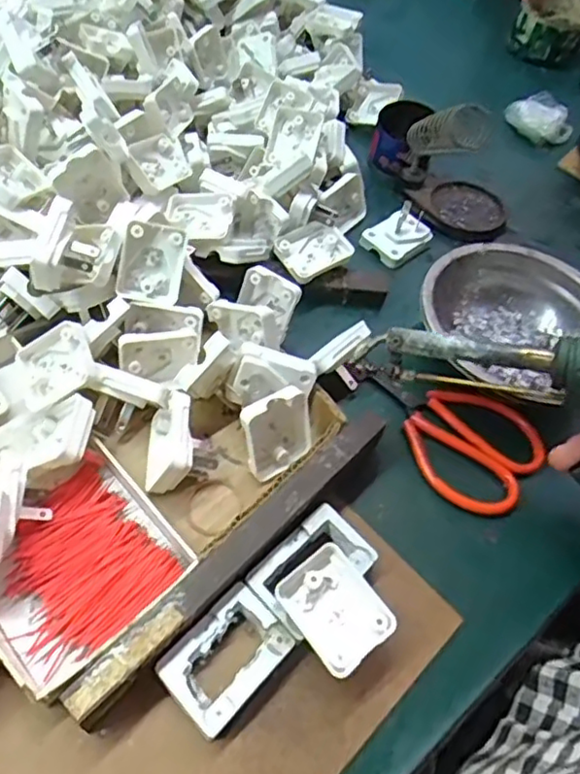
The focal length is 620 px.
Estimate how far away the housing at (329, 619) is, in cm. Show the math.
Edge pixels: (299, 565), (369, 654)
Real size ≈ 5.4 cm
Size in the image = √((369 - 299)² + (654 - 565)²) = 113 px
Distance = focal length · real size / size in the image = 620 · 5.4 / 113 = 29.6 cm
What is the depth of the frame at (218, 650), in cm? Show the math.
Edge pixels: (180, 707), (273, 614)
Real size ≈ 6.2 cm
Size in the image = √((273 - 180)² + (707 - 614)²) = 132 px
Distance = focal length · real size / size in the image = 620 · 6.2 / 132 = 29.1 cm
